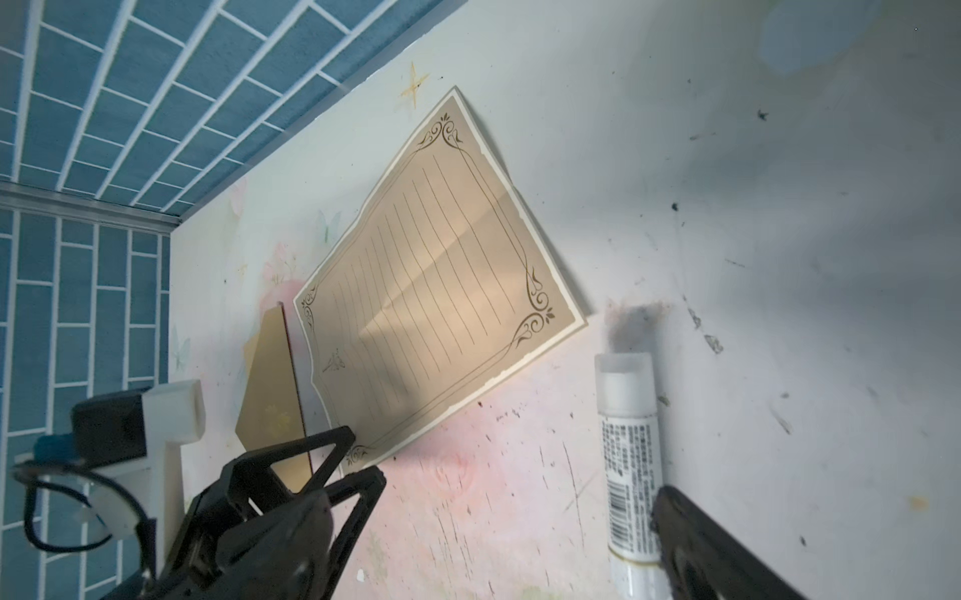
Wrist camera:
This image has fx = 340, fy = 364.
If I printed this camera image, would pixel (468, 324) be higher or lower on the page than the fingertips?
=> higher
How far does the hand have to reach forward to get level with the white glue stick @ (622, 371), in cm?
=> 6.0 centimetres
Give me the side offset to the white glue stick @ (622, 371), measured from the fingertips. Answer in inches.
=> right: 2.4 inches
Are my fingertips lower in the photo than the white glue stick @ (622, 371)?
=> yes
